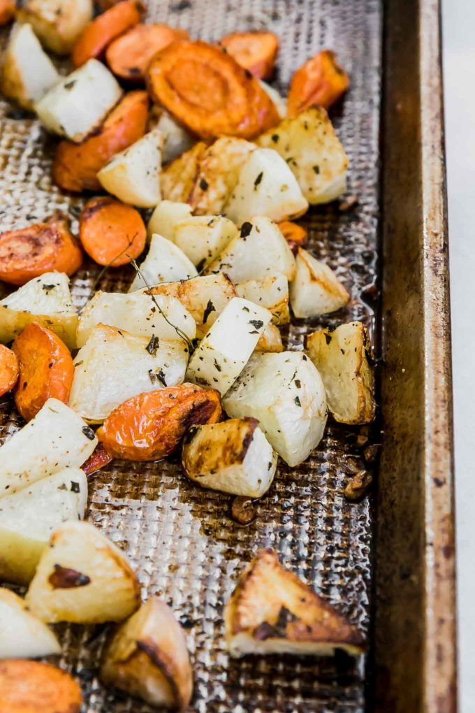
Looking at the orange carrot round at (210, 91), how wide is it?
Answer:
around 2.9 cm
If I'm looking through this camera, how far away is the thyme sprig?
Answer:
around 34.4 cm
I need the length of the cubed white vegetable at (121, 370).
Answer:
around 3.5 cm
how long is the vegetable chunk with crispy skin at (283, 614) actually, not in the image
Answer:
around 3.5 cm
